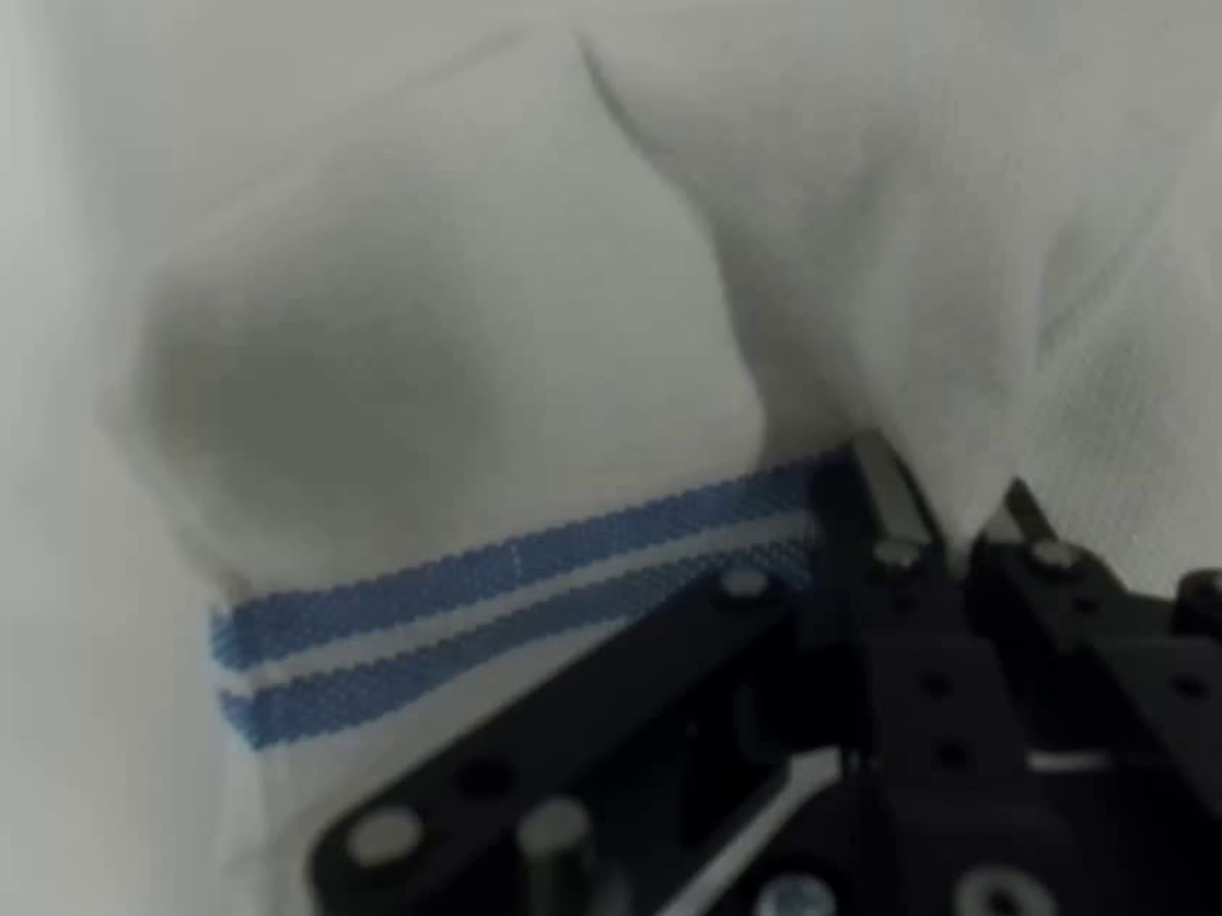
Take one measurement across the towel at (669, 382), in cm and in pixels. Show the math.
Actual size ≈ 15.3 cm
Edges: (180, 547), (1162, 218)
Apparent size = √((1162 - 180)² + (547 - 218)²) = 1036 px
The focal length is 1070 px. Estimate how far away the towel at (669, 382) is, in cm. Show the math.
Distance from the camera = focal length · actual size / apparent size = 1070 · 15.3 / 1036 = 15.8 cm
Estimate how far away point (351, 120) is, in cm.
14.7
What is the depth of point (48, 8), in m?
0.141
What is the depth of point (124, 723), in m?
0.172
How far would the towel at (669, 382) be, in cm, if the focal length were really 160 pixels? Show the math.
Distance from the camera = focal length · actual size / apparent size = 160 · 15.3 / 1036 = 2.4 cm
